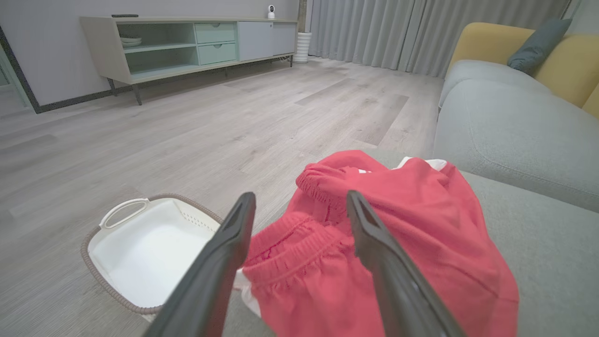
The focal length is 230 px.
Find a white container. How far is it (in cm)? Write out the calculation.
Location: (140, 251)
Edge pixels: (108, 292), (179, 195)
Size in pixels = sqrt((179 - 108)**2 + (292 - 195)**2) = 120 px
True size ~ 25.3 cm
Distance from the camera = focal length * true size / size in pixels = 230 * 25.3 / 120 = 48.5 cm
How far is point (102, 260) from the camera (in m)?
0.48
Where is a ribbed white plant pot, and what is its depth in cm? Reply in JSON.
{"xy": [300, 57], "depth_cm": 314.3}
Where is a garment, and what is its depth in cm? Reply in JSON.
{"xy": [306, 274], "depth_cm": 15.4}
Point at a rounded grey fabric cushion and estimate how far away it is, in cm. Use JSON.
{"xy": [516, 137], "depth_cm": 55.9}
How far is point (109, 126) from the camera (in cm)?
123.6
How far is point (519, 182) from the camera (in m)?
0.47
